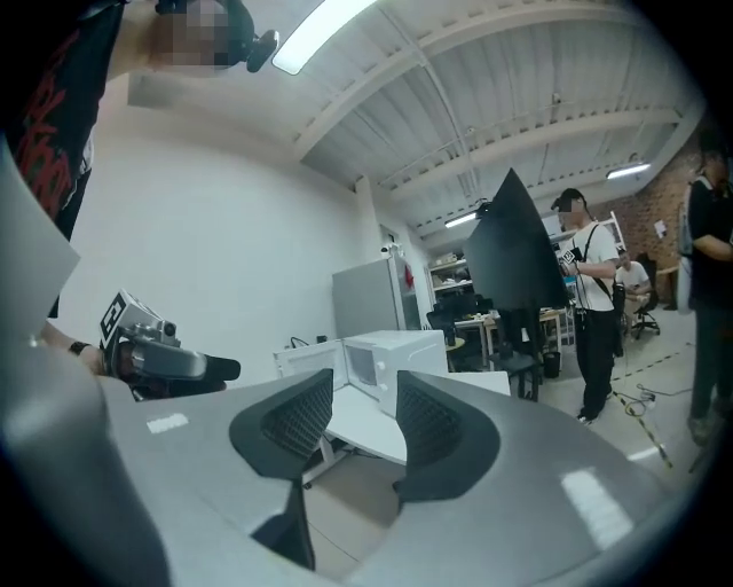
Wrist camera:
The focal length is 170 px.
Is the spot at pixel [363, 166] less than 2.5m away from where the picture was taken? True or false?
true
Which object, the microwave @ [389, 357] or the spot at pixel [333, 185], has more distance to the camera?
The spot at pixel [333, 185] is the more distant one.
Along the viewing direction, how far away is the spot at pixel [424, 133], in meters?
I'd say 1.48m.
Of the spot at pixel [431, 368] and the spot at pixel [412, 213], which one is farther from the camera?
That would be the spot at pixel [412, 213].
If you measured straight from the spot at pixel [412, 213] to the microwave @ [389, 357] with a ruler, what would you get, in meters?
roughly 3.30m
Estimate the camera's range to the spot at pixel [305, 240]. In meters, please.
Depth: 1.41m.
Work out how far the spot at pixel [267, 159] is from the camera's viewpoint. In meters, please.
The camera is 1.23m from the spot at pixel [267, 159].
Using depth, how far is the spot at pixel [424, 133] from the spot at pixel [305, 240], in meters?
approx 1.76m
